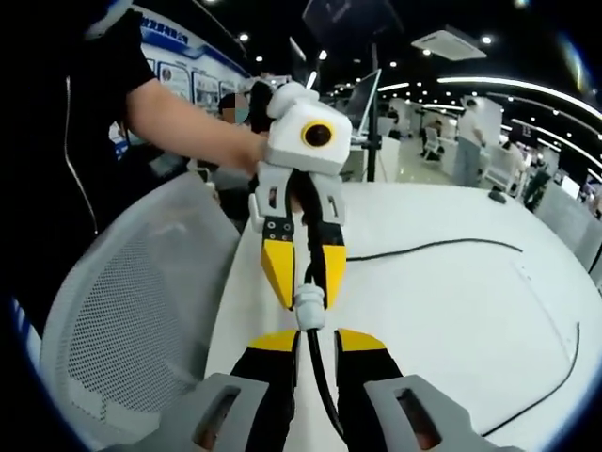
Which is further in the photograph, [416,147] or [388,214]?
[416,147]

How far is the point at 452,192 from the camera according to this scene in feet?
1.924

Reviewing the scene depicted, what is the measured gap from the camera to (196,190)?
31.4 centimetres

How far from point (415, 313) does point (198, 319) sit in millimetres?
290

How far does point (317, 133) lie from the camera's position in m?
0.157

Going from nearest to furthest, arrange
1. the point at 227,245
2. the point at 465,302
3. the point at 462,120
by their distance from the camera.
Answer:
1. the point at 465,302
2. the point at 227,245
3. the point at 462,120

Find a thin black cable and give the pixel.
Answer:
(318, 371)

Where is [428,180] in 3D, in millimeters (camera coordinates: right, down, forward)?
(2175, -967, 3069)

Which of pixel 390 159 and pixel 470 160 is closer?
pixel 390 159

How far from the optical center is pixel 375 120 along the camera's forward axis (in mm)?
645

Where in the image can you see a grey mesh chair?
[121,312]

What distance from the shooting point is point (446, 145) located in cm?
320.6

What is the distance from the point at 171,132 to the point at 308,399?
15.01 inches

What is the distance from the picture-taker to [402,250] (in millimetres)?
334

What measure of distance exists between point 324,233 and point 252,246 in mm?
235

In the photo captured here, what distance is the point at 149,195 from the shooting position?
0.745ft

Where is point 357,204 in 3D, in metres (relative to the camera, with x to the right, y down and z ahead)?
(0.126, -0.073, 0.495)

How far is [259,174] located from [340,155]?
0.078 m

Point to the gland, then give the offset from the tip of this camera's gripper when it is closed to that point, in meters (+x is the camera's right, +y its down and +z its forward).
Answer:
[308, 306], offset (-0.004, -0.016, -0.005)

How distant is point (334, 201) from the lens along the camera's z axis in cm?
18.5
